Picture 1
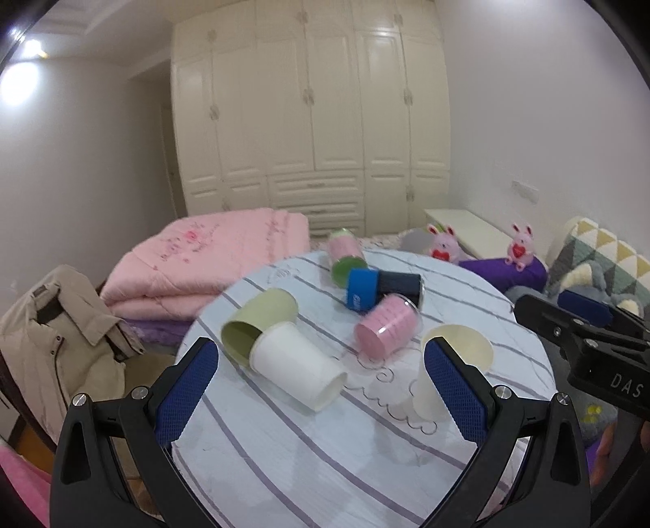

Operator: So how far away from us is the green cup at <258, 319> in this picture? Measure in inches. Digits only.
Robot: 10.7
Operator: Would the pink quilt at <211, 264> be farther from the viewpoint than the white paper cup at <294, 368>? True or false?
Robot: True.
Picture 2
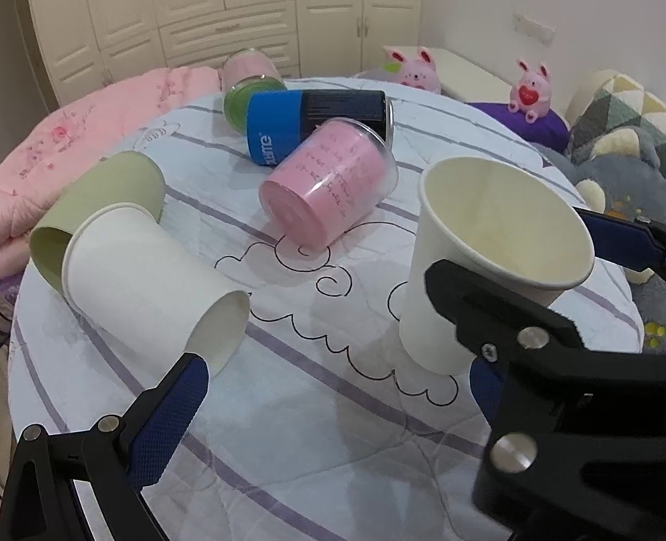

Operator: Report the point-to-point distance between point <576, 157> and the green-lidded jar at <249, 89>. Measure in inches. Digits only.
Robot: 31.4
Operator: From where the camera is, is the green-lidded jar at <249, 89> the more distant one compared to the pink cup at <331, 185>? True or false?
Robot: True.
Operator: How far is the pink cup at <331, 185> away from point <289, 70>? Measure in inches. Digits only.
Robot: 74.9
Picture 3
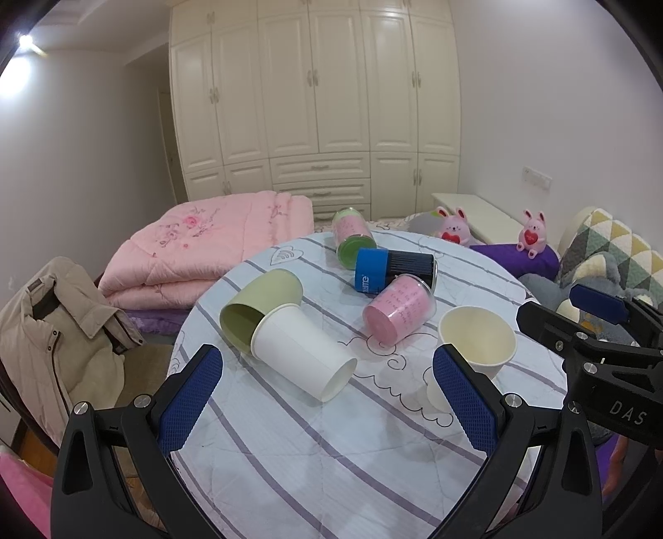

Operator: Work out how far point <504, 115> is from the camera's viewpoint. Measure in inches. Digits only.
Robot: 42.6
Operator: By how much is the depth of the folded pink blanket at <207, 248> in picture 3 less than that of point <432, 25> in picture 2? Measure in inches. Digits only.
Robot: 20.9
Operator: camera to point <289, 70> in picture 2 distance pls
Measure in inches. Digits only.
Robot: 64.9
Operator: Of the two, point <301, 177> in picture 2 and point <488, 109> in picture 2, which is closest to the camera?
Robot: point <301, 177> in picture 2
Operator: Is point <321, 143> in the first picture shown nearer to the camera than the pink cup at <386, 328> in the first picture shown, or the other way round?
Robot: pink cup at <386, 328> in the first picture shown
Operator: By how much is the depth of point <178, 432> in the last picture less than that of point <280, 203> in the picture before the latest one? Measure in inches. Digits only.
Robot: 4.5
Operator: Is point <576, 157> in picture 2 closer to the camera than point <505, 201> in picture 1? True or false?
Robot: True.
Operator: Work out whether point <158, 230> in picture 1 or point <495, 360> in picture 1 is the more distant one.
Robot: point <158, 230> in picture 1
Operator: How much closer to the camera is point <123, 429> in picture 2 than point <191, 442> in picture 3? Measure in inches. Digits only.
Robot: 4.5
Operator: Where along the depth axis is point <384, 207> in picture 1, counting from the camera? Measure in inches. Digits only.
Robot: 80.1
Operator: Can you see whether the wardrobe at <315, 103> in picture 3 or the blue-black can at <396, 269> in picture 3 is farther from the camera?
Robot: wardrobe
